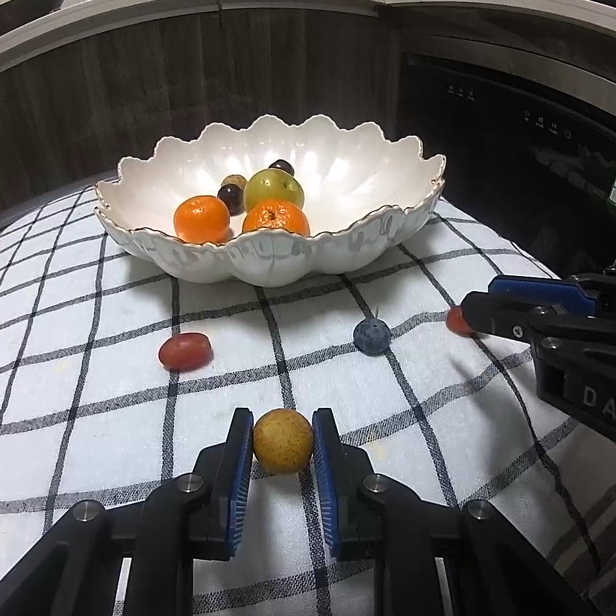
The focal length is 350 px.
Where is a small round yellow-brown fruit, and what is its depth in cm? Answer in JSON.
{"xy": [282, 441], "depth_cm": 10.5}
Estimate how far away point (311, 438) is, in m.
0.11
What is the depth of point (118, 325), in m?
0.21
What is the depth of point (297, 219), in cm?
22.0
